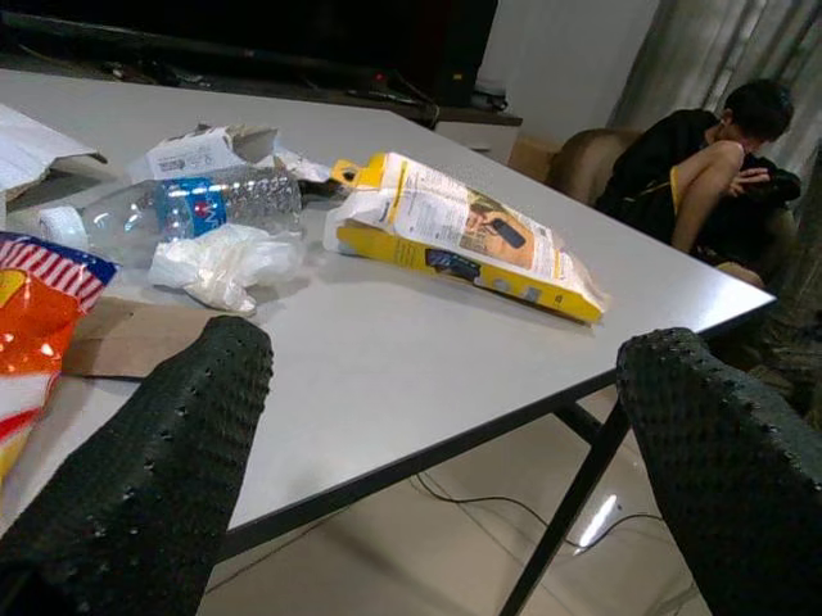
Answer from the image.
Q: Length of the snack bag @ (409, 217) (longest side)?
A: 7.5in
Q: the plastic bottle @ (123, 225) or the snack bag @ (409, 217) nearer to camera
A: the plastic bottle
